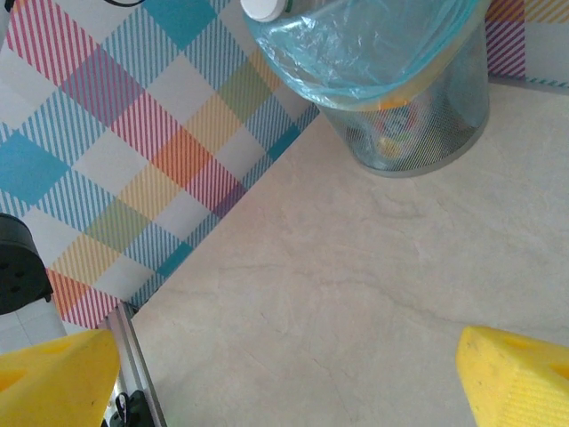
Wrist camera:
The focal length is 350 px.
Operator: Estimate the true distance between pixel (369,60) and pixel (343,105). Measure in metres. Roughly is fine.
Robot: 0.06 meters
Operator: Is distance camera to pixel (481,56) smaller than 0.9 meters? (Y/N)
Robot: Y
Operator: Which is closest to the camera between pixel (345,135) and pixel (436,104)?
Robot: Pixel (436,104)
Operator: Of pixel (249,235) and pixel (343,105), which one is farther from the camera?
Robot: Pixel (249,235)
Operator: Range to pixel (369,60)? Measure in metres. Roughly is fine.
Robot: 0.34 meters
